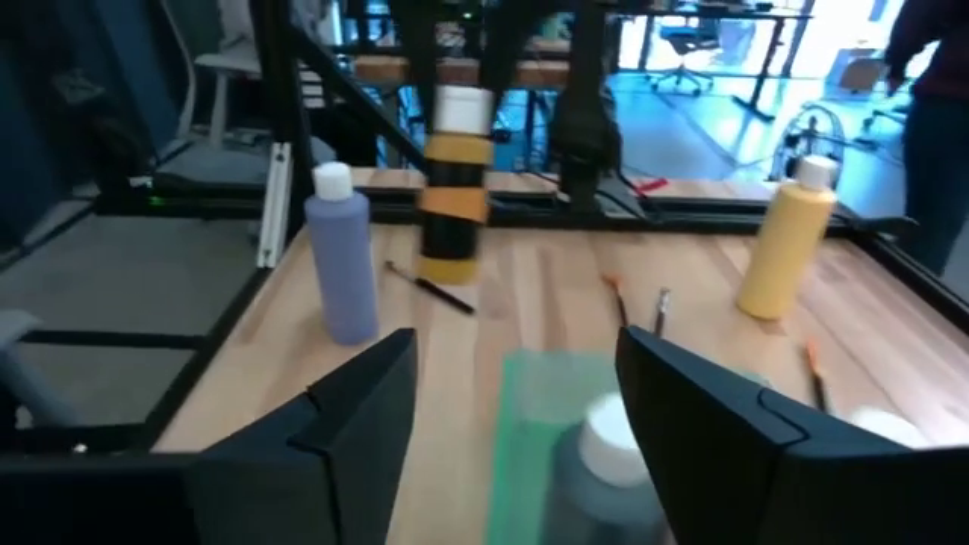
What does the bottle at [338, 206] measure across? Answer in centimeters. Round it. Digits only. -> 4
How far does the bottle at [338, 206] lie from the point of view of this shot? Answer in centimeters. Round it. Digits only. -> 38
